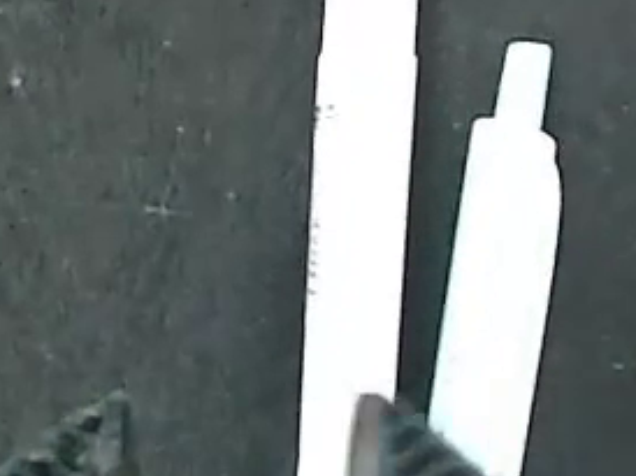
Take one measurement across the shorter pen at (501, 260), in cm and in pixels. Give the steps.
True size ~ 1.4 cm
Endpoints: (451, 253), (552, 268)
Size in pixels = sqrt((552 - 451)**2 + (268 - 253)**2) = 102 px
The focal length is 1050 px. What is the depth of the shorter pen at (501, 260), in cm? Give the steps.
Distance from the camera = focal length * true size / size in pixels = 1050 * 1.4 / 102 = 14.4 cm
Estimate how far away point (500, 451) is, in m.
0.145
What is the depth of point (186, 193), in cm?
14.5
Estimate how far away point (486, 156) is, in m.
0.141
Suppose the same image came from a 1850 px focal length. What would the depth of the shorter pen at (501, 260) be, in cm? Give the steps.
Distance from the camera = focal length * true size / size in pixels = 1850 * 1.4 / 102 = 25.4 cm
